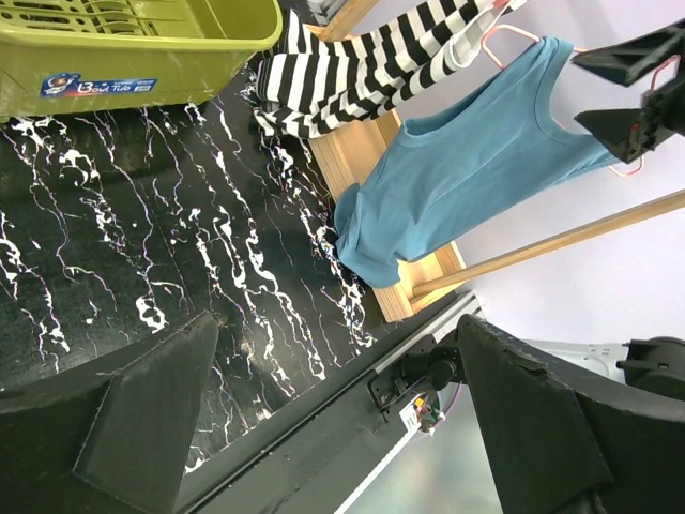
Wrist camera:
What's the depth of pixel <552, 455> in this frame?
83mm
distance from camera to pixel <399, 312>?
733mm
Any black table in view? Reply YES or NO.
YES
